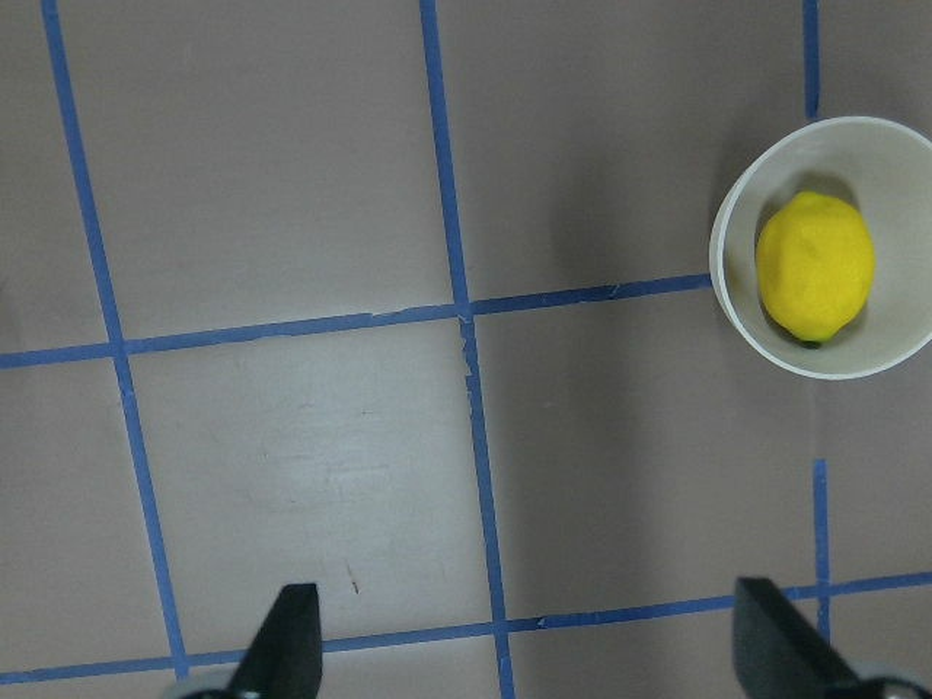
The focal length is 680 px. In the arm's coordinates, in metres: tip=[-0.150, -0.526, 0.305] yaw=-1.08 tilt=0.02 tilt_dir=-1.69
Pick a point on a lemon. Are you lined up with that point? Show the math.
Lemon: pixel (814, 267)
Where the gripper would land: (484, 378)
Gap right in the picture ≈ 0.196 m
Gap up in the picture ≈ 0.074 m
Picture right, in the arm's axes = (cos(yaw), sin(yaw)) = (cos(-1.08), sin(-1.08)) = (0.471, -0.882)
Picture up, in the arm's axes = (-sin(yaw), cos(yaw)) = (0.882, 0.471)
Move = gap right * picture right + gap up * picture up = 0.196 * (0.471, -0.882) + 0.074 * (0.882, 0.471) = (0.158, -0.138) m
Target = tip + move = (-0.150, -0.526) + (0.158, -0.138) = (0.008, -0.664) m
Length of the move = sqrt(0.158^2 + (-0.138)^2) = 0.210 m
Lined up (within 0.02 m)? 0.210 >= 0.02, so no
